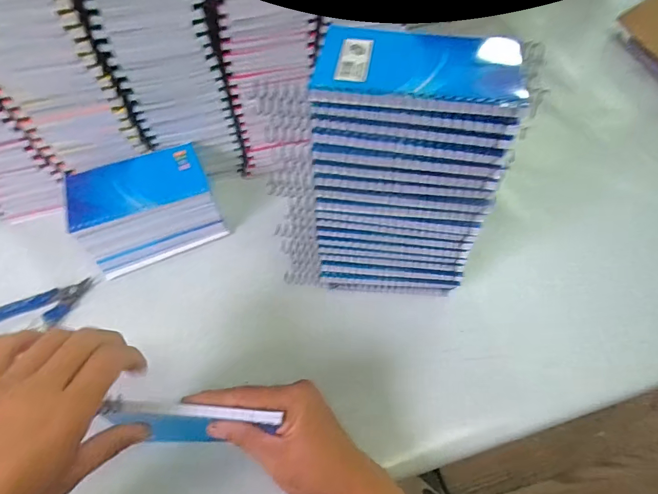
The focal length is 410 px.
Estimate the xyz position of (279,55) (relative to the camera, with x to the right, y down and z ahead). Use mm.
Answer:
(-49, -190, 404)

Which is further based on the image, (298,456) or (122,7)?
(122,7)

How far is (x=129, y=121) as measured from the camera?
40.7cm

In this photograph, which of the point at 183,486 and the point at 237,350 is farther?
the point at 237,350

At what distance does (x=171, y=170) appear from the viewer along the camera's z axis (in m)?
0.416

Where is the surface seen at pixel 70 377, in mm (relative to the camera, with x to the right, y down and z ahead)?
(-147, 75, 233)

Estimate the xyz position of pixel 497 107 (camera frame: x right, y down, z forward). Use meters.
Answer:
(0.098, -0.080, 0.235)

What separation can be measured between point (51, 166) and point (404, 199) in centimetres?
36.9

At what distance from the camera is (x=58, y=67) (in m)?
0.350

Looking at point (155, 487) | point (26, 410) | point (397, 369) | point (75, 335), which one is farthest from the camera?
point (397, 369)

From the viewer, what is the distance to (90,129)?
1.317 ft

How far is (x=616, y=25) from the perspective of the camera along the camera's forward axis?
0.661 m

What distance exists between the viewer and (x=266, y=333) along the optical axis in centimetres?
39.0

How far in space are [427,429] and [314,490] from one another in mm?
115

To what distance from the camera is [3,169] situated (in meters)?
0.422

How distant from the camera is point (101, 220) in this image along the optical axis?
0.381 meters

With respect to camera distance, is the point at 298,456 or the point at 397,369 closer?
the point at 298,456

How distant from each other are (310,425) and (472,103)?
0.231 m

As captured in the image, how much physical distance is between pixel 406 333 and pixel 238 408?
17.5cm

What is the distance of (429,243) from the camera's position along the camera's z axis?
0.332m

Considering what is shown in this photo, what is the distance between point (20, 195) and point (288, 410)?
0.394m

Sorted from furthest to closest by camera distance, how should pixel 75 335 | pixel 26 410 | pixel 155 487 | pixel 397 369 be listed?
pixel 397 369
pixel 155 487
pixel 75 335
pixel 26 410

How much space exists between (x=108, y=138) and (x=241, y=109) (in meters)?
0.137
